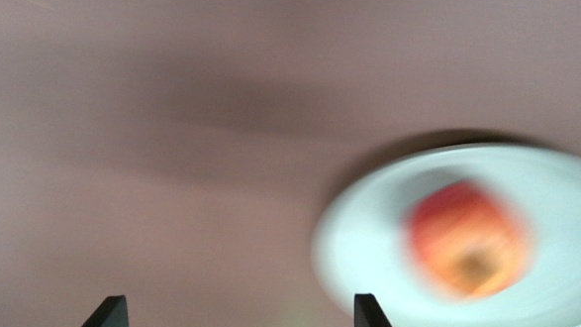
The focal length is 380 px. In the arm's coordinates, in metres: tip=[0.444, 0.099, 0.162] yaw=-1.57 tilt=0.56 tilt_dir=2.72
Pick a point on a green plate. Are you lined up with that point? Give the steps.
Green plate: pixel (541, 319)
Spot straight below the gripper: (303, 119)
Error right in the image ≈ 0.218 m
Error up in the image ≈ -0.157 m
Image right, in the arm's axes = (cos(yaw), sin(yaw)) = (cos(-1.57), sin(-1.57)) = (0.001, -1.000)
Image up, in the arm's axes = (-sin(yaw), cos(yaw)) = (1.000, 0.001)
Move = error right * image right + error up * image up = 0.218 * (0.001, -1.000) + (-0.157) * (1.000, 0.001) = (-0.157, -0.218) m
Target = tip + move = (0.444, 0.099) + (-0.157, -0.218) = (0.287, -0.119) m
Distance to move = sqrt((-0.157)^2 + (-0.218)^2) = 0.269 m
Lined up (within 0.02 m)? 0.269 >= 0.02, so no
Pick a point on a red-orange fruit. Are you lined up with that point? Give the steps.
Red-orange fruit: pixel (467, 239)
Spot straight below the gripper: (303, 119)
Error right in the image ≈ 0.124 m
Error up in the image ≈ -0.052 m
Image right, in the arm's axes = (cos(yaw), sin(yaw)) = (cos(-1.57), sin(-1.57)) = (0.001, -1.000)
Image up, in the arm's axes = (-sin(yaw), cos(yaw)) = (1.000, 0.001)
Move = error right * image right + error up * image up = 0.124 * (0.001, -1.000) + (-0.052) * (1.000, 0.001) = (-0.052, -0.124) m
Target = tip + move = (0.444, 0.099) + (-0.052, -0.124) = (0.392, -0.025) m
Distance to move = sqrt((-0.052)^2 + (-0.124)^2) = 0.134 m
Lined up (within 0.02 m)? 0.134 >= 0.02, so no
